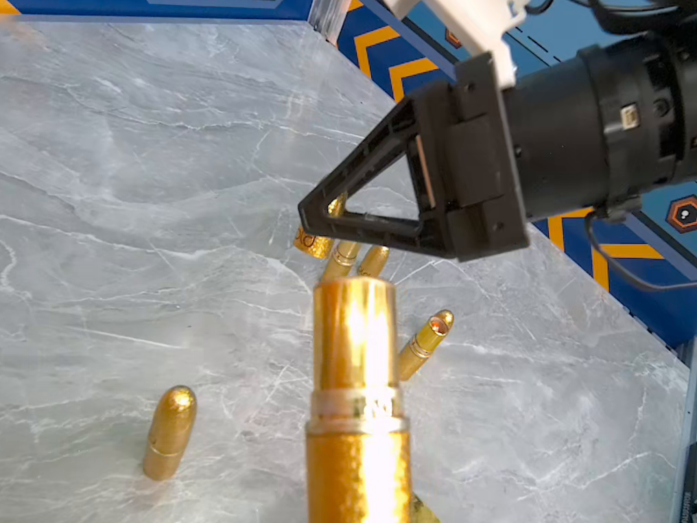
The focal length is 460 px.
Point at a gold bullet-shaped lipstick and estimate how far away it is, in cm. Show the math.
Position in the image: (358, 439)
Endpoints: (307, 473), (409, 469)
Size in pixels = sqrt((409 - 307)^2 + (473 - 469)^2) = 102 px
True size: about 1.7 cm
Depth = focal length * true size / size in pixels = 460 * 1.7 / 102 = 7.7 cm
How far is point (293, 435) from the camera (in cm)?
29.5
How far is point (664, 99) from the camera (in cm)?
16.6
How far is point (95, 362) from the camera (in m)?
0.270
